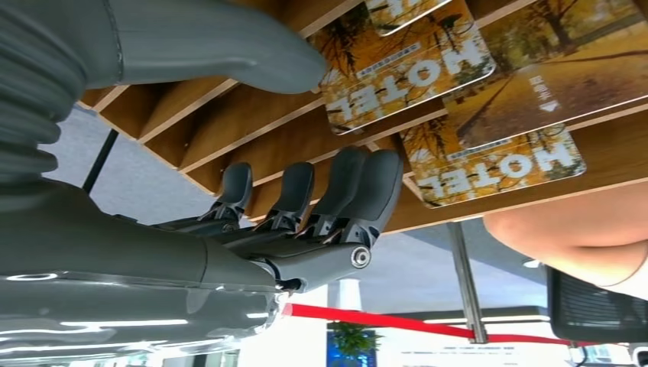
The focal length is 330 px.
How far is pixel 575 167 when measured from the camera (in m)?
0.062

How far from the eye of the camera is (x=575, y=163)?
0.062 m

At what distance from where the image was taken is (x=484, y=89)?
6.0 centimetres

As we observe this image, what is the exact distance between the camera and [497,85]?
0.194ft

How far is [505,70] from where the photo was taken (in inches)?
2.30
